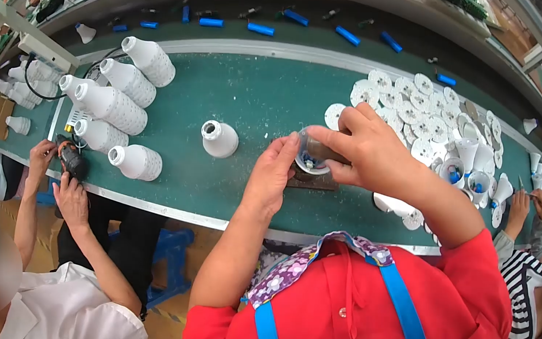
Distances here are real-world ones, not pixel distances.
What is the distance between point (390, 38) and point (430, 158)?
318 mm

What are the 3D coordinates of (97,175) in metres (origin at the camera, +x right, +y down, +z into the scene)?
(-0.412, 0.014, 0.419)

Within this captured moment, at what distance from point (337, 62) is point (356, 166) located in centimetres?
34.4

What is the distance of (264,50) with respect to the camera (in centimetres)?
46.3

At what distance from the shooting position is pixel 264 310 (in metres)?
0.210

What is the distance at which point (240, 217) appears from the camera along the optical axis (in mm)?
285

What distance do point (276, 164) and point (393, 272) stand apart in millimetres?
195

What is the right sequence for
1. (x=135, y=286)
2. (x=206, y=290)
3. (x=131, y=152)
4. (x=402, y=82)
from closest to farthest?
(x=206, y=290) → (x=131, y=152) → (x=402, y=82) → (x=135, y=286)

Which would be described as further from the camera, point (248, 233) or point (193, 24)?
point (193, 24)

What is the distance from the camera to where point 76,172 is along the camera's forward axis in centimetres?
38.0

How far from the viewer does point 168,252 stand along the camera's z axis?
2.916 ft

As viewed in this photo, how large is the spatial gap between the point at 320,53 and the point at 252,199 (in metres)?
0.382

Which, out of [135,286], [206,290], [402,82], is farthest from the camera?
[135,286]

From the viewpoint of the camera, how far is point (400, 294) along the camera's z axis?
0.581 feet

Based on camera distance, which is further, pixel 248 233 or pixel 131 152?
pixel 131 152

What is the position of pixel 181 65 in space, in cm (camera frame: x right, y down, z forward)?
(-20.6, -24.7, 45.8)

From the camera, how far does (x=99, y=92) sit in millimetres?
302

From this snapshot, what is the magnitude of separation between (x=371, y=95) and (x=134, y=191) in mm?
554

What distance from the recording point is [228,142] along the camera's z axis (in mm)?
397

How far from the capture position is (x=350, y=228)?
40.2cm

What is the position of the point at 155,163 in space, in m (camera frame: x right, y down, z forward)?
(-0.226, -0.013, 0.400)

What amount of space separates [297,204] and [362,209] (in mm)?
130

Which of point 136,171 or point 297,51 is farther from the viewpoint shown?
point 297,51
